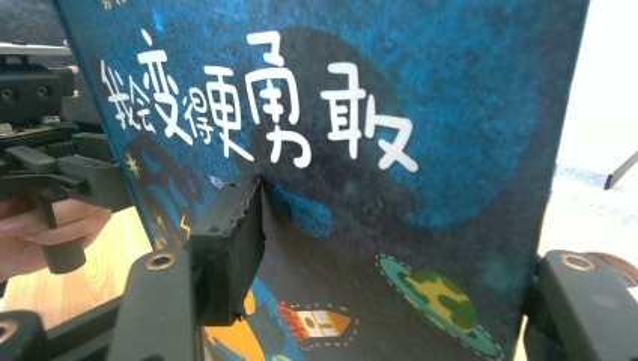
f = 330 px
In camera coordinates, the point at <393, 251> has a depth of 8 centimeters.
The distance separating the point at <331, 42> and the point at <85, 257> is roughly 28 centimeters.
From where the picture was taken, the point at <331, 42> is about 7 centimeters away.
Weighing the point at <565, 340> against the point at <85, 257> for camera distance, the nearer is the point at <565, 340>.
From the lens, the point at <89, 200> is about 19 centimeters away.
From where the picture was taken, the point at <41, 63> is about 21 centimeters away.
